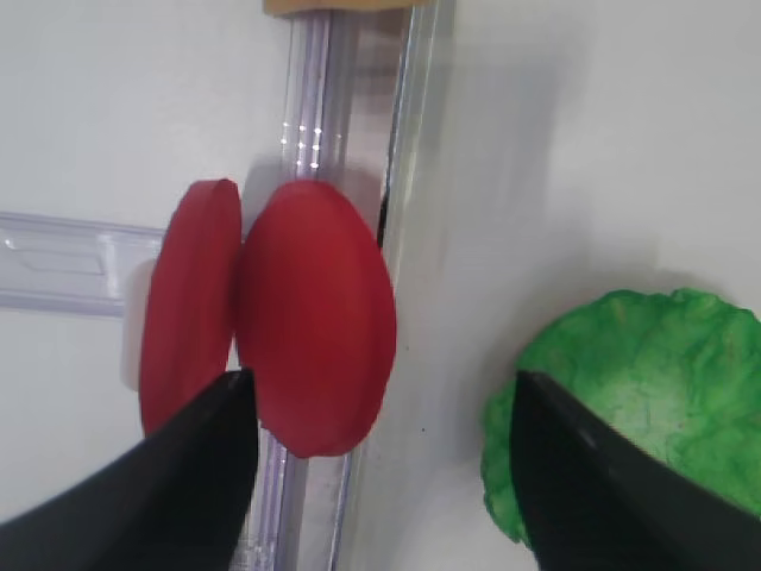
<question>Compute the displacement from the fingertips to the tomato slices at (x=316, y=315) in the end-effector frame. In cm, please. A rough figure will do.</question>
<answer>Left by 2 cm; up by 0 cm; forward by 3 cm.</answer>
